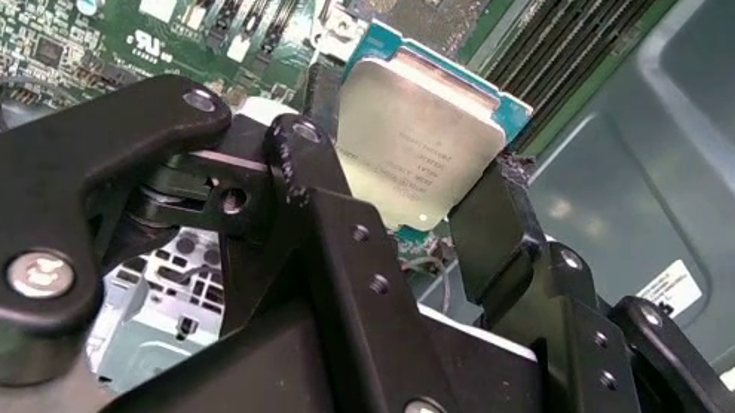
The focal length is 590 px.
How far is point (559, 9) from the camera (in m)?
0.240
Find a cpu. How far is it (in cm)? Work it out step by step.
Location: (417, 132)
Opposite edges: (338, 94), (478, 176)
Size in the image = √((478 − 338)² + (176 − 94)²) = 162 px
True size ≈ 4.2 cm
Distance from the camera = focal length × true size ÷ size in the image = 590 × 4.2 ÷ 162 = 15.3 cm
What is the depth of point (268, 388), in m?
0.065
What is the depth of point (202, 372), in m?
0.063
